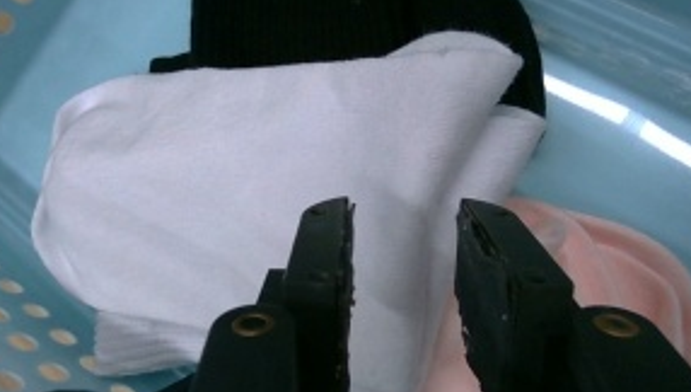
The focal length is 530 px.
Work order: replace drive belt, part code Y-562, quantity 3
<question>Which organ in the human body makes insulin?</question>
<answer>The pancreas</answer>
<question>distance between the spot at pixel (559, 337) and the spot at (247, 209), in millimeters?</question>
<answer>92 millimetres</answer>
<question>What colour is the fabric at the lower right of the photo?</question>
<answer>Pale pink</answer>
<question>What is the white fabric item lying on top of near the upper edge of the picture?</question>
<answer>It is lying partly on top of a black fabric item.</answer>
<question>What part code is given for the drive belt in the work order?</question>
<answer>The part code for the drive belt is Y-562.</answer>
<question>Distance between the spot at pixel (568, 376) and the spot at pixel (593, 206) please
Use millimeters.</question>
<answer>101 millimetres</answer>
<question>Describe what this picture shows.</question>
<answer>Two black gripper jaws reach toward white, black and pink pieces of fabric in a light blue container with holes in it.</answer>
